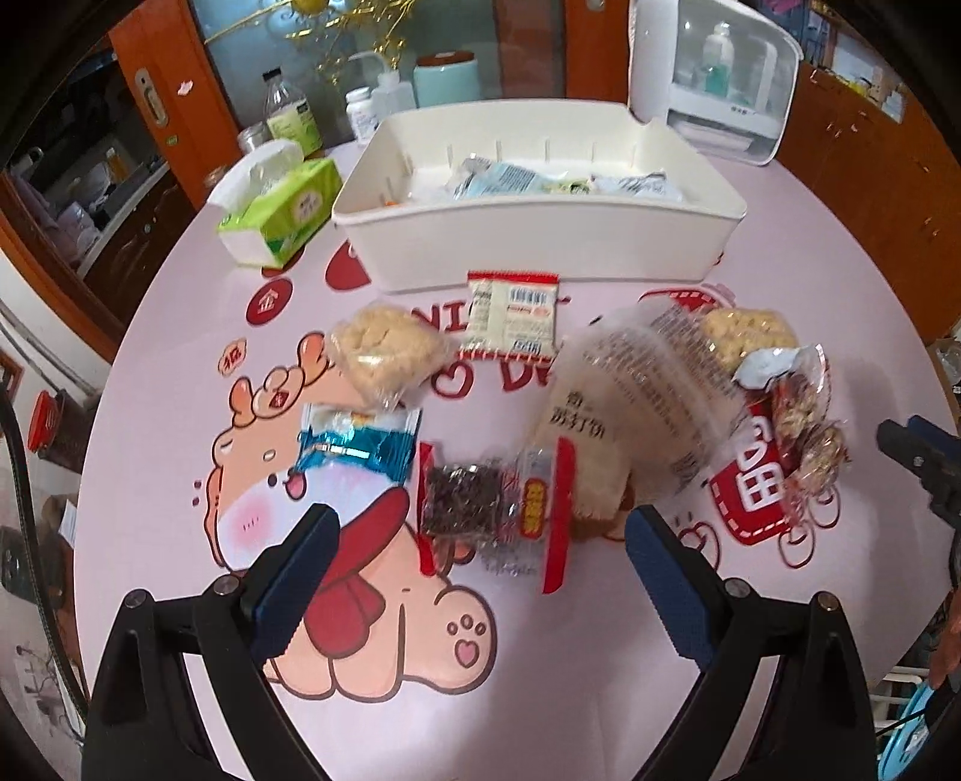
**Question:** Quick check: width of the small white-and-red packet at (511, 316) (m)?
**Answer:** 0.061 meters.

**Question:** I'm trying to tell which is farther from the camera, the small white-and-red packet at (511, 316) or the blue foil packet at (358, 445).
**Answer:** The small white-and-red packet.

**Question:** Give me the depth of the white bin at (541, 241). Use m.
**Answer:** 0.242 meters.

